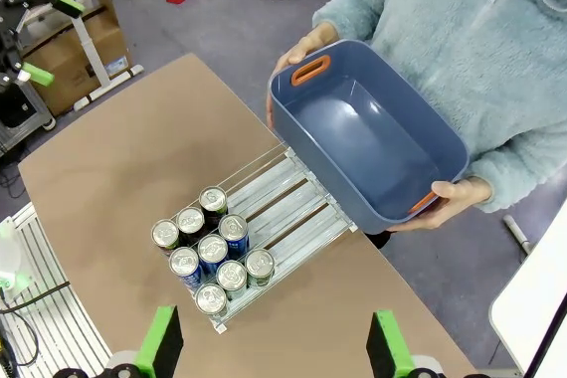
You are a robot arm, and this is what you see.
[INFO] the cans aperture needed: 0.050m
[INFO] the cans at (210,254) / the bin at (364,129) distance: 0.354m
